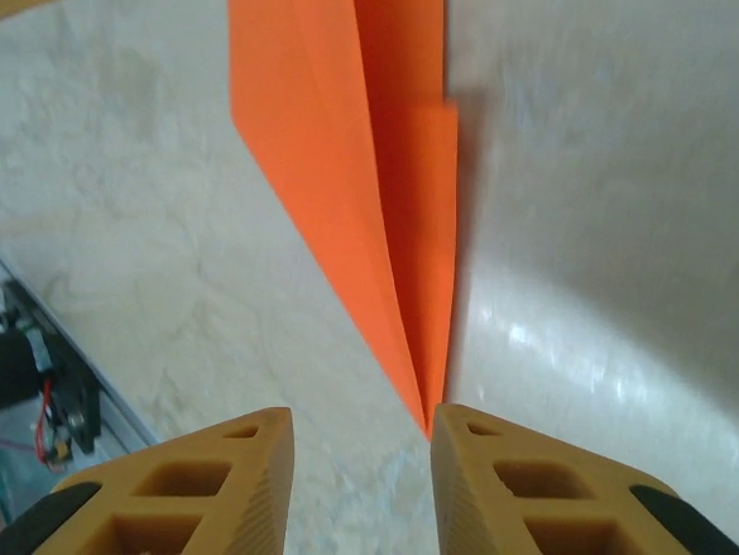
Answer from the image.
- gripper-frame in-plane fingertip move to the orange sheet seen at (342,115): left: 0.007 meters; up: 0.040 meters
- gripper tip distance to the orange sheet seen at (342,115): 0.097 meters
